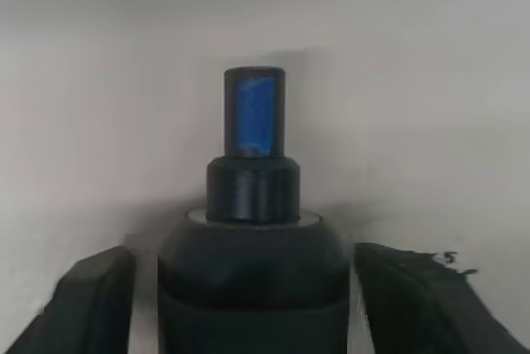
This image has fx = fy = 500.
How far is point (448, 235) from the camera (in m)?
0.11
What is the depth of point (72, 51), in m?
0.10
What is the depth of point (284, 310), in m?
0.08
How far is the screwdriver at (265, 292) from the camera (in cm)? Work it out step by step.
Actual size ≈ 3.4 cm
Endpoints: (158, 292), (348, 292)
Size in pixels = 348 − 158 = 190 px
Depth = focal length × actual size / size in pixels = 500 × 3.4 / 190 = 8.9 cm
